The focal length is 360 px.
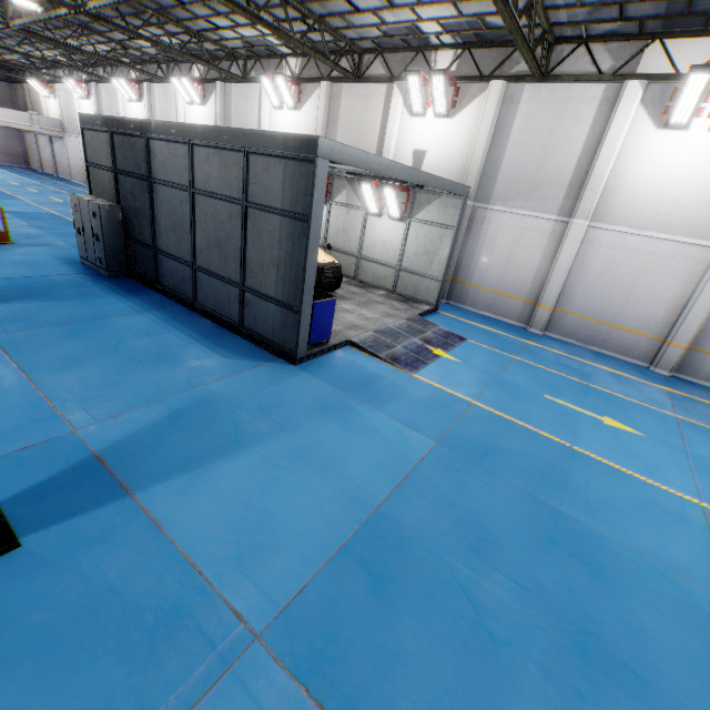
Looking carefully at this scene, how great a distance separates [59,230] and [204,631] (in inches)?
760

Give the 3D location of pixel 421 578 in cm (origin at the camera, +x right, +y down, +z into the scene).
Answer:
(74, 252, 400)

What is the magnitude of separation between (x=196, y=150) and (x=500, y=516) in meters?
9.65

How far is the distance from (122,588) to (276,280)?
588 cm

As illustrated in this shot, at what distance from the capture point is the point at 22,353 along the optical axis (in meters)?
6.73

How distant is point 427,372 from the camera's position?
351 inches

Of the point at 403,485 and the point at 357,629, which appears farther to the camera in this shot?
the point at 403,485

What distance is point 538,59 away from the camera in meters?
11.8

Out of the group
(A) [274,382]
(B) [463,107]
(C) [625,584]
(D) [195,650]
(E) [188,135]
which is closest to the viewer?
(D) [195,650]

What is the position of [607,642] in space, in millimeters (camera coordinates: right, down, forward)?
(2630, 3000, 3699)

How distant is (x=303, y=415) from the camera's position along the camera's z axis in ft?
21.0

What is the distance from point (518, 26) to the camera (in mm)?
8977

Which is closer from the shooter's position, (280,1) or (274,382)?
(274,382)

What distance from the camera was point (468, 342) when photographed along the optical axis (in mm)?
11438

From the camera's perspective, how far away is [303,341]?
26.1 feet

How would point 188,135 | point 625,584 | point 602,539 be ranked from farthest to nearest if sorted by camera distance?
point 188,135, point 602,539, point 625,584

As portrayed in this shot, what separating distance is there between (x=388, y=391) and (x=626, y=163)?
10.8 metres

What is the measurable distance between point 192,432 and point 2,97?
5478 cm

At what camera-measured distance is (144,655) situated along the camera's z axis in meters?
2.99

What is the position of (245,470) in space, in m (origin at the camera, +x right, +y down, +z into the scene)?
(-1.54, 1.63, 5.00)

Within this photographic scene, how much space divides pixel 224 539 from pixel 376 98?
1737 cm

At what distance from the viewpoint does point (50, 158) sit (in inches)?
1458
